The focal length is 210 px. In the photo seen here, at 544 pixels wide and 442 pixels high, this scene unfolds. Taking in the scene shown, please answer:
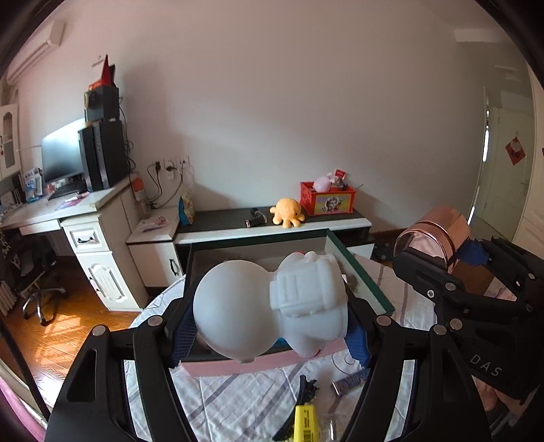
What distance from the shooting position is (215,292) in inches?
3.27

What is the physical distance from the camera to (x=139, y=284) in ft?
3.520

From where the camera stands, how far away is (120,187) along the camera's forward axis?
944 millimetres

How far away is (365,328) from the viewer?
0.069m

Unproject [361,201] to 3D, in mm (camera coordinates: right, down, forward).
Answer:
(772, -185, 1587)

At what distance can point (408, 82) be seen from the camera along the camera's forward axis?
117.0 centimetres

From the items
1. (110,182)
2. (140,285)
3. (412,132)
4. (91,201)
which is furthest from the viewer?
(412,132)

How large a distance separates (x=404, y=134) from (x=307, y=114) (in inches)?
35.89

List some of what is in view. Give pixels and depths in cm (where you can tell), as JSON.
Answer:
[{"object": "striped white cloth", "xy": [245, 405]}, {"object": "small blue packet", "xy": [350, 381], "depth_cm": 18.7}, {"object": "open pink box", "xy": [238, 367], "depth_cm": 20.3}, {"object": "white astronaut figurine", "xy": [272, 304], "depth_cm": 8.0}, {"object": "black hair clip", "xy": [308, 388], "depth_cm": 18.6}, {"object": "copper-coloured canister", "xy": [434, 235], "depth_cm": 9.3}]

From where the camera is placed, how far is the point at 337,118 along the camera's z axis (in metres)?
1.261

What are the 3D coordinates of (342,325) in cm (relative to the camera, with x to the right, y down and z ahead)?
(2.9, 4.0, 7.2)

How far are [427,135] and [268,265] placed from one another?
2.016 meters

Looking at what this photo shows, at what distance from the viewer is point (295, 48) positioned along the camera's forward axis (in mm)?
999

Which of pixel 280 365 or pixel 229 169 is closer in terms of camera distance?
pixel 280 365

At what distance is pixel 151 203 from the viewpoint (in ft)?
4.151

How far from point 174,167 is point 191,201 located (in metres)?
0.260

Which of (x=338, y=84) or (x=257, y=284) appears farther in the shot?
(x=338, y=84)

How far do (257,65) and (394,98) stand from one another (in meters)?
1.100
